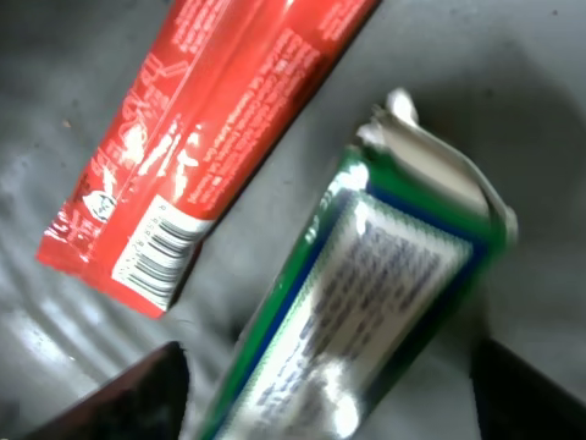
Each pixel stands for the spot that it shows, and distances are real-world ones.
Q: how far the spot at x=225, y=143 from the spot at x=453, y=400
A rough figure will do.
A: Around 0.08 m
Q: camera distance: the spot at x=76, y=291 less than the spot at x=72, y=216? Write 1 for yes and 0 for no.
A: 0
Q: Camera distance of the spot at x=199, y=291? A rough figure will do.
A: Around 0.11 m
Q: Which one is closer up, the spot at x=475, y=254 or the spot at x=225, y=143?
A: The spot at x=475, y=254
Q: how far away is the spot at x=453, y=400 from the camera in this shot
A rough figure will do.
A: Around 0.10 m
Q: Estimate the distance between the camera and the spot at x=164, y=270. A rough figure will do.
A: Around 0.10 m
Q: how far between the spot at x=76, y=291 and the spot at x=475, y=254
A rough figure will do.
A: Around 0.11 m
